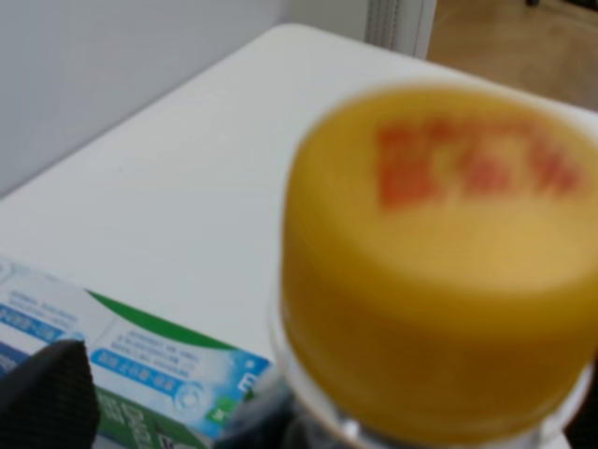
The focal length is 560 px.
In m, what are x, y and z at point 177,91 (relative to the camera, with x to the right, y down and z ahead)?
(-0.114, -0.124, 0.520)

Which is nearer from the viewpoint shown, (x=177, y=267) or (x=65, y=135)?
(x=177, y=267)

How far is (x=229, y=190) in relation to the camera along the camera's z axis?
419 mm

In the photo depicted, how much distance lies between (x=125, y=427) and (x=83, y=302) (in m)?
0.06

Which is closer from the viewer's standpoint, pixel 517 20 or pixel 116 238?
pixel 116 238

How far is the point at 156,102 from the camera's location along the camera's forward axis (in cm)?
50.3

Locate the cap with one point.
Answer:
[440,262]

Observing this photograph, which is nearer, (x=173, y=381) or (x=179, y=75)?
(x=173, y=381)

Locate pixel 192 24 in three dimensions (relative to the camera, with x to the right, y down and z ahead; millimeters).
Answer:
(-100, -182, 514)

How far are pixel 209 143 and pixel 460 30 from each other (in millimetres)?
1599

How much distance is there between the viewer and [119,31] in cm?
44.0

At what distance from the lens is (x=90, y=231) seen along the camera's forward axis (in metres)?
0.37

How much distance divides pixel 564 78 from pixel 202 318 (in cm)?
160.5

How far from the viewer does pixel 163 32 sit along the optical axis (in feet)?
1.59

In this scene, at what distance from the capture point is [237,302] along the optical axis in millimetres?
340

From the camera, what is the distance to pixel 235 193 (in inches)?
16.40

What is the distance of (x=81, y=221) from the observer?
0.38m

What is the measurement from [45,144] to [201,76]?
0.578 ft
